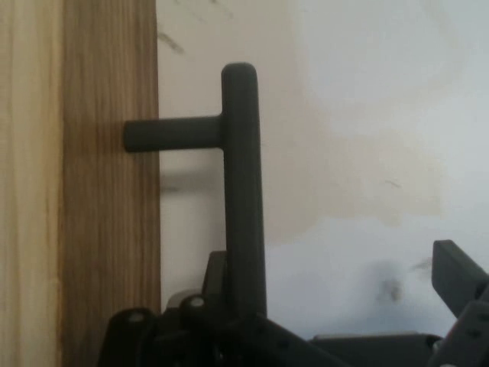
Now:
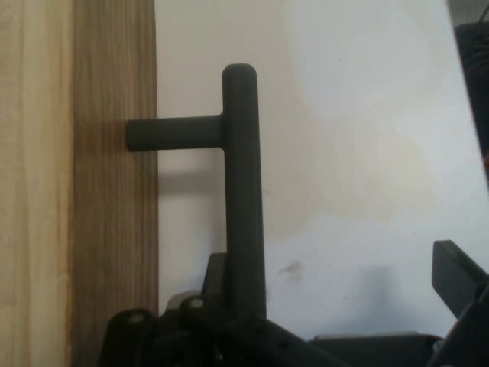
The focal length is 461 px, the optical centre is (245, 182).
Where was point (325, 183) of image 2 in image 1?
[457, 173]
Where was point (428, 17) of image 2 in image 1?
out of view
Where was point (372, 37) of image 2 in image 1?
out of view
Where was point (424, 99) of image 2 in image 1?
out of view
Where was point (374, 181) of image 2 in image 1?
out of view
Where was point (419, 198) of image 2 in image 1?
out of view
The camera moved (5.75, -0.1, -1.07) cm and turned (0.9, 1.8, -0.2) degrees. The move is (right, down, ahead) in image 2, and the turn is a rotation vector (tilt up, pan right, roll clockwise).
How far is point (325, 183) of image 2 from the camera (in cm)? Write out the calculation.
Same point in image 1: (457, 173)
Lens distortion: small
Corrected for the turn = (457, 173) rotated by (-0.9, -1.8, 0.2) degrees = (440, 181)
Disparity in x = 440 - 325 = 115 px
Pixels from centre = 440 - 245 = 195 px
Depth = (focal length · move right - pixels from centre · move ahead) / disparity = (461 · 5.75 - 195 · (-1.07)) / 115 = (2650.75 - (-208.65)) / 115 = 2859.4 / 115 = 24.9 cm
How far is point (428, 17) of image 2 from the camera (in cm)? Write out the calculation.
Same point in image 1: out of view, so can't triangulate
Estimated depth ≈ 26.1 cm
